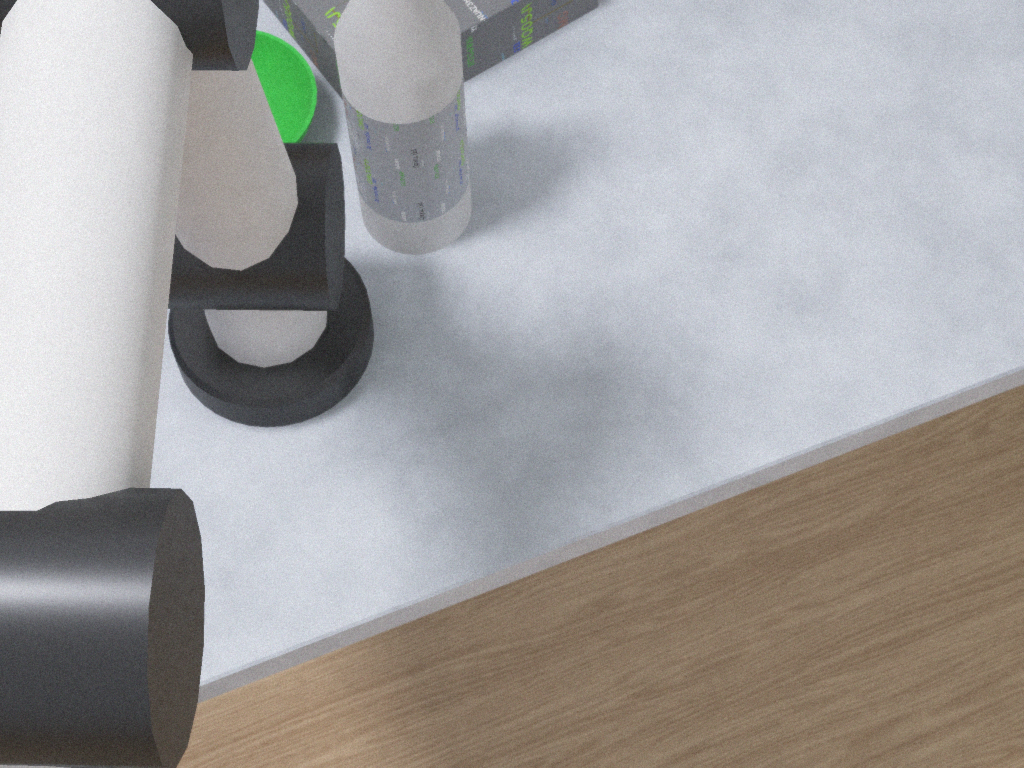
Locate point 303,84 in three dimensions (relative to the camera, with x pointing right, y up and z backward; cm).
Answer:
(-14.5, 20.9, -128.9)

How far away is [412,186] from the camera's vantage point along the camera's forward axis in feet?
3.880

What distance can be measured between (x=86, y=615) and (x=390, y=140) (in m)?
0.574

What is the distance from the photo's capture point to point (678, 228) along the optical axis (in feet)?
4.139

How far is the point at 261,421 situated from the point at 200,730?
0.855m

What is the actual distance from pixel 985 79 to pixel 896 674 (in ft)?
2.751

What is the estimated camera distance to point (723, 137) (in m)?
1.296

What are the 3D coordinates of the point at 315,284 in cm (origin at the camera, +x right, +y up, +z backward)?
(-11.3, 5.7, -106.7)

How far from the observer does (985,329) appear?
1.221 metres

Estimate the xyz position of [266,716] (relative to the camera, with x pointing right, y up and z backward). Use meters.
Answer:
(-0.260, -0.352, -1.956)

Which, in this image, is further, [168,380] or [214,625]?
[168,380]

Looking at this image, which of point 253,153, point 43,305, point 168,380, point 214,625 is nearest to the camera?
point 43,305

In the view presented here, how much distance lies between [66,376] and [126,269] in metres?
0.050

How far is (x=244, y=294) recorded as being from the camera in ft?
3.527

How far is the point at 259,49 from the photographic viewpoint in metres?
1.303

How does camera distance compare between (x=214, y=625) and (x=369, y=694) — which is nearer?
(x=214, y=625)

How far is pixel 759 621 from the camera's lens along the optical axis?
1.996m

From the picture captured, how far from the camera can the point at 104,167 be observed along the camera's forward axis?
27.31 inches

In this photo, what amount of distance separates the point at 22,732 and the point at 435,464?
1.876 feet

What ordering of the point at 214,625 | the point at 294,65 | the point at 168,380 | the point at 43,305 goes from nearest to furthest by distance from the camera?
the point at 43,305 → the point at 214,625 → the point at 168,380 → the point at 294,65

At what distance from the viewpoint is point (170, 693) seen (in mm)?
652

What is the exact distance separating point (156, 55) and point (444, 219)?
1.690 ft

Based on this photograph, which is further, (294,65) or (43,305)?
(294,65)
